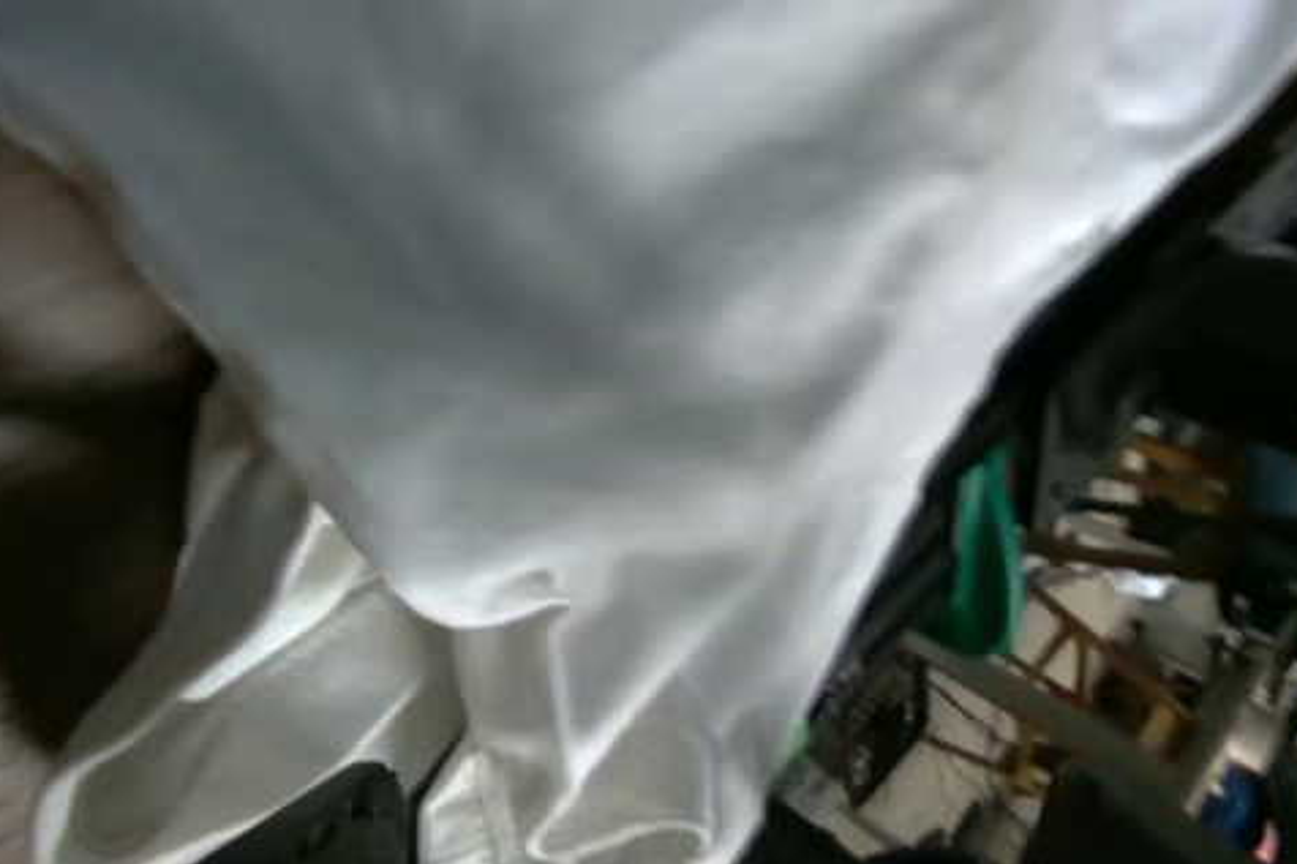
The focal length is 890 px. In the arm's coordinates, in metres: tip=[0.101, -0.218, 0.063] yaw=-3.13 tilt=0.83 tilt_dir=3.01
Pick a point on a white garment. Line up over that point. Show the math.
White garment: at (603, 260)
Spot straight below the gripper: (521, 651)
Offset right in the image: about 0.026 m
Offset up in the image: about 0.043 m
Image right, in the arm's axes = (cos(yaw), sin(yaw)) = (cos(-3.13), sin(-3.13)) = (-1.000, -0.012)
Image up, in the arm's axes = (-sin(yaw), cos(yaw)) = (0.012, -1.000)
Move = offset right * image right + offset up * image up = 0.026 * (-1.000, -0.012) + 0.043 * (0.012, -1.000) = (-0.025, -0.043) m
New position = tip + move = (0.101, -0.218) + (-0.025, -0.043) = (0.076, -0.261) m
Length of the move = sqrt((-0.025)^2 + (-0.043)^2) = 0.050 m
Lined up already (within 0.02 m)? 0.050 >= 0.02, so no
